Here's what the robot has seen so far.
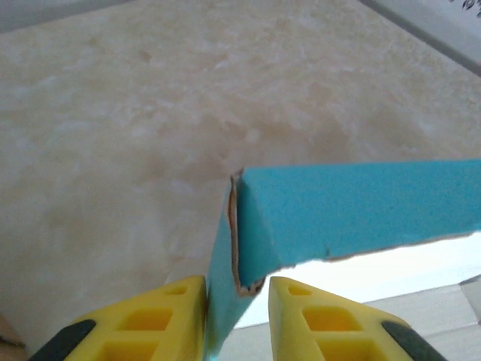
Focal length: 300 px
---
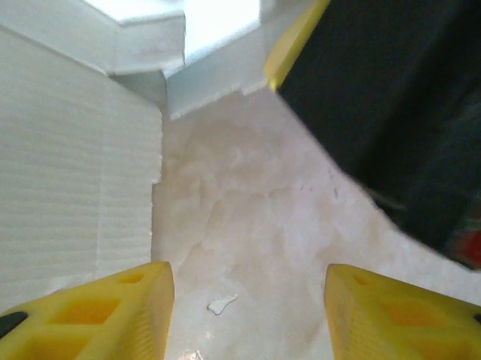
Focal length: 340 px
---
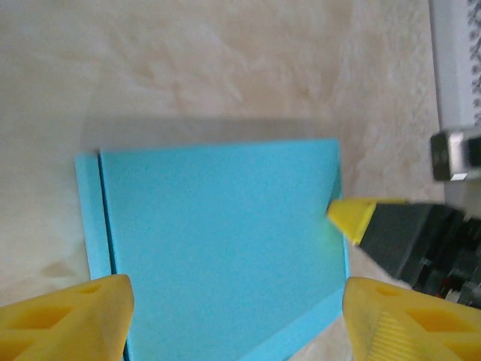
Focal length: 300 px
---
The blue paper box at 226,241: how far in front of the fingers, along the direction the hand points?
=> 0.076 m ahead.
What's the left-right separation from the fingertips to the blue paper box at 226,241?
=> Around 0.007 m to the left.
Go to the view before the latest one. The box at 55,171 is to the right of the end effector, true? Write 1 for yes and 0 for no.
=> 0
